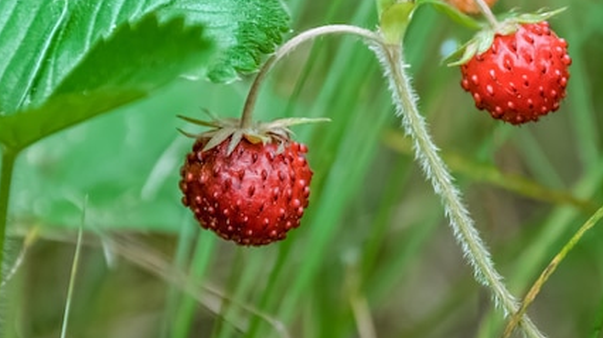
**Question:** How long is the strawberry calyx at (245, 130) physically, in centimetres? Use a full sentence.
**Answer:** The span of the strawberry calyx at (245, 130) along its longest direction is 1.4 cm.

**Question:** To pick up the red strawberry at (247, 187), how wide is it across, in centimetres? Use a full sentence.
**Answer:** In reality, the red strawberry at (247, 187) is 1.2 cm wide.

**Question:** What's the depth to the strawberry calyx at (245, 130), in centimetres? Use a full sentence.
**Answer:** The z-distance from the camera to the strawberry calyx at (245, 130) is 15.3 cm.

